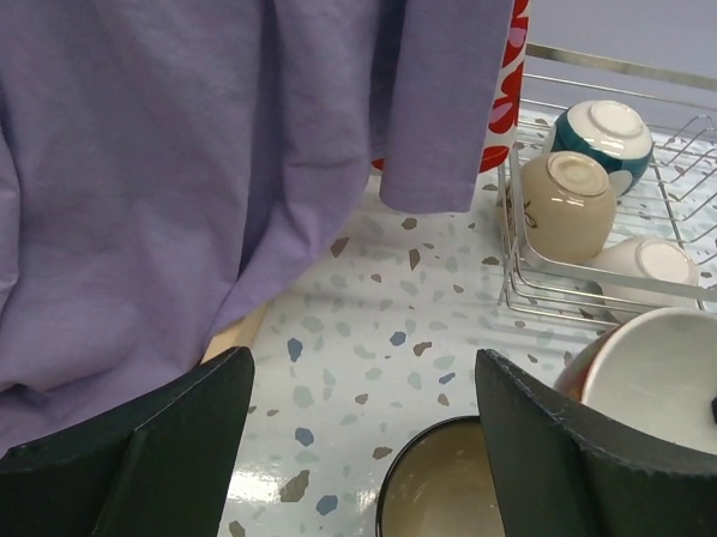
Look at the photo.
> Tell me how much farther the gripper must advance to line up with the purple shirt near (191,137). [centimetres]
Around 15.1 cm.
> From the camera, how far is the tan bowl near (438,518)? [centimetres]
Around 29.0 cm.
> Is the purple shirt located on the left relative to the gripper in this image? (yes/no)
Yes.
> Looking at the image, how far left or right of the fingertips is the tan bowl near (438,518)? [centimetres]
Right: 3.9 cm.
